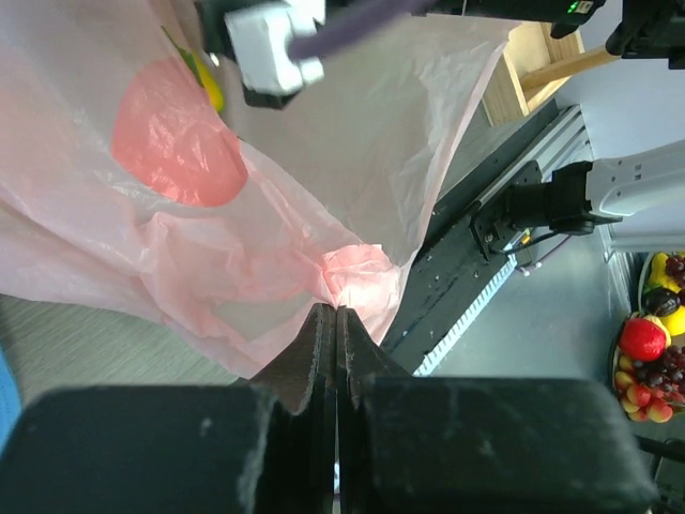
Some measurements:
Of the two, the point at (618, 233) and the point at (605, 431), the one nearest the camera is the point at (605, 431).
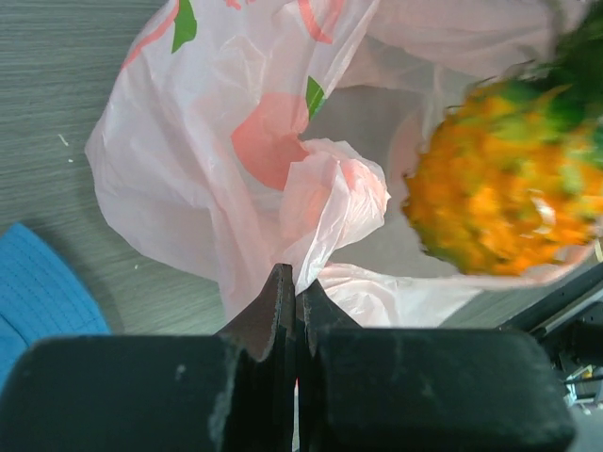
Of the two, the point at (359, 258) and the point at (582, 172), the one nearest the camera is the point at (582, 172).
